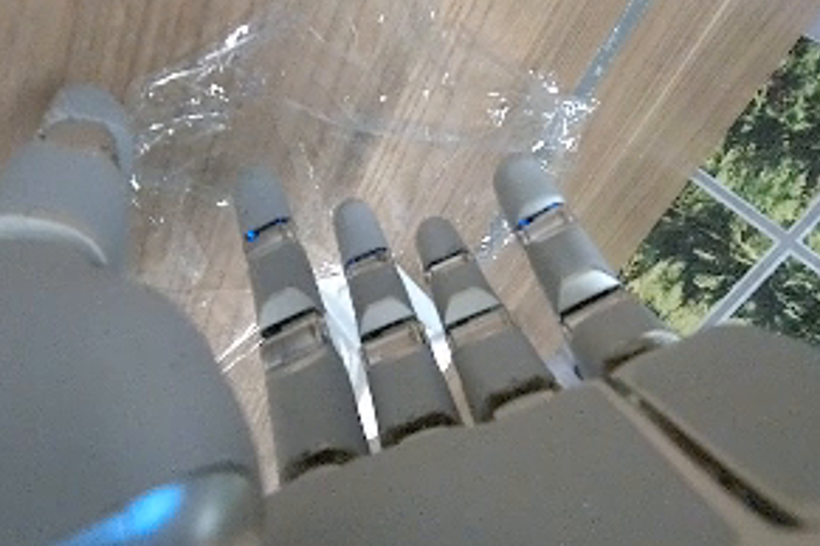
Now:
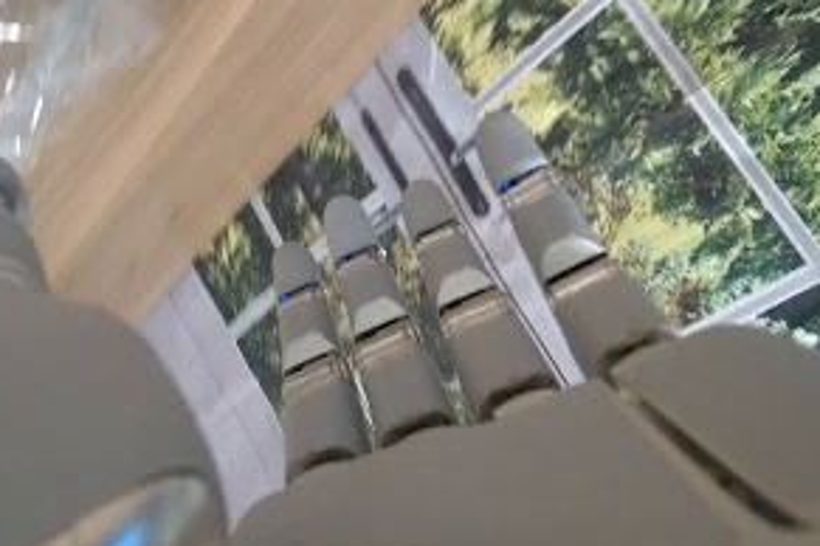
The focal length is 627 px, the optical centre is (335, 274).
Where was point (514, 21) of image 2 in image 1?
[700, 281]
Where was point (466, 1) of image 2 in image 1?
[651, 270]
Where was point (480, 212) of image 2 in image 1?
hidden
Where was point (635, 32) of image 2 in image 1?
[818, 278]
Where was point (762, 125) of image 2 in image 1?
out of view
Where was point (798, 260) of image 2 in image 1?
out of view
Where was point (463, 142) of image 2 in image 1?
hidden
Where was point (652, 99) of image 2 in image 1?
out of view
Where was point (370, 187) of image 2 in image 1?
hidden
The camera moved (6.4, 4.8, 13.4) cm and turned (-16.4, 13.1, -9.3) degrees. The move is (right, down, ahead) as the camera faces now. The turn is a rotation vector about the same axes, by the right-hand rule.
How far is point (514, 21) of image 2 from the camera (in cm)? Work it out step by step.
Same point in image 1: (700, 281)
Lens distortion: small, but non-square pixels can throw off triangulation
Depth by eye ~ 43.3 cm
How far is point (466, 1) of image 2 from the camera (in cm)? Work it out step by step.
Same point in image 1: (651, 270)
Lens distortion: small, but non-square pixels can throw off triangulation
Depth by eye ~ 45.1 cm
